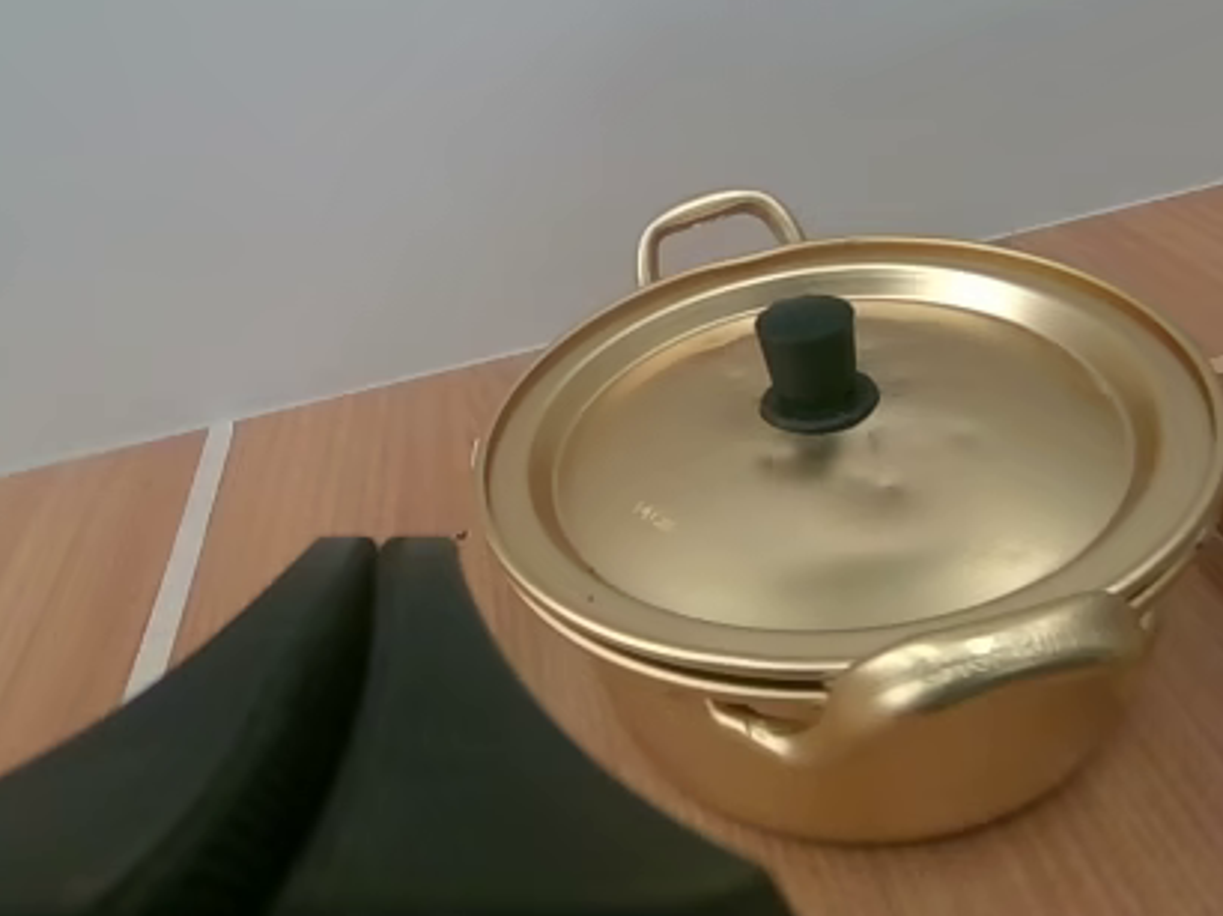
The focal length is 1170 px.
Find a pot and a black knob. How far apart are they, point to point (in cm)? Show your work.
Pot: at (860, 505), depth ≈ 24.5 cm
Black knob: at (806, 335), depth ≈ 26.2 cm
Difference across the image ≈ 3.6 cm
Depth difference = 26.2 − 24.5 = 1.7 cm
Distance = √(difference across the image² + depth difference²) = √(3.6² + 1.7²) = 4.0 cm
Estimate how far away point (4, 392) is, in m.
0.492
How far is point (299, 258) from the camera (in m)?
0.470
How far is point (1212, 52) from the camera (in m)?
0.450
